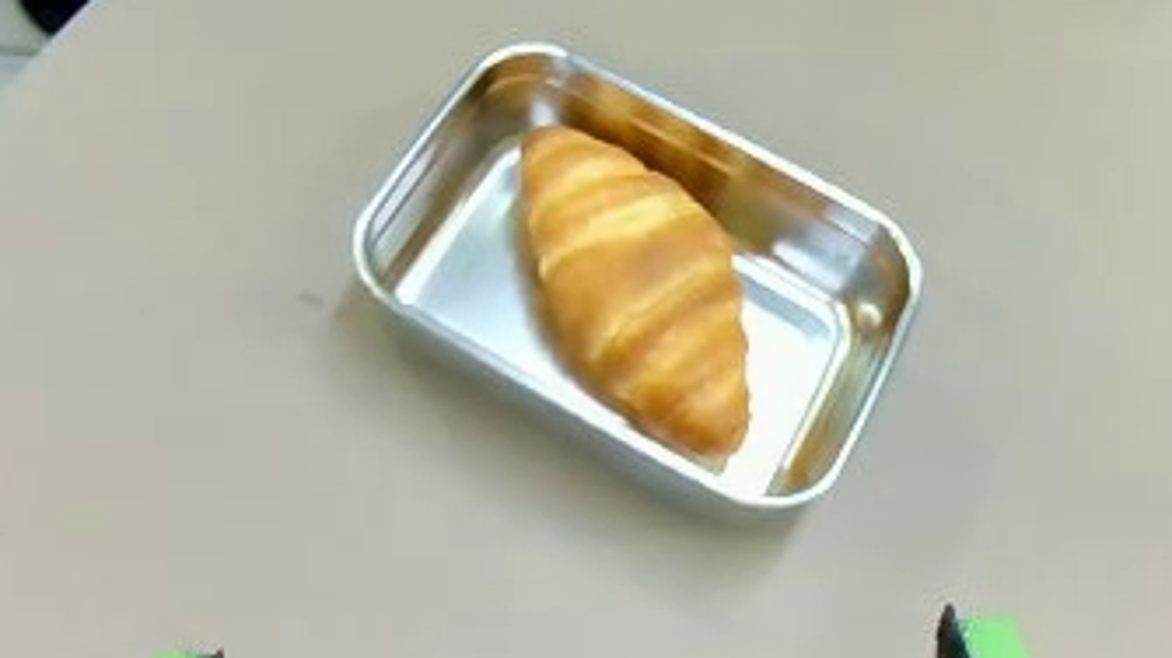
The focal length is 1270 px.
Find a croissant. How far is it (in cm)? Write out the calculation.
Pixel: (641, 295)
Edges: (545, 313), (733, 270)
Size in pixels = √((733 - 545)² + (313 - 270)²) = 193 px
True size ≈ 7.0 cm
Distance = focal length · true size / size in pixels = 1270 · 7.0 / 193 = 46.1 cm
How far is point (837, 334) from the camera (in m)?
0.495
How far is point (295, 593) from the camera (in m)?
0.427
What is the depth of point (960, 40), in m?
0.576
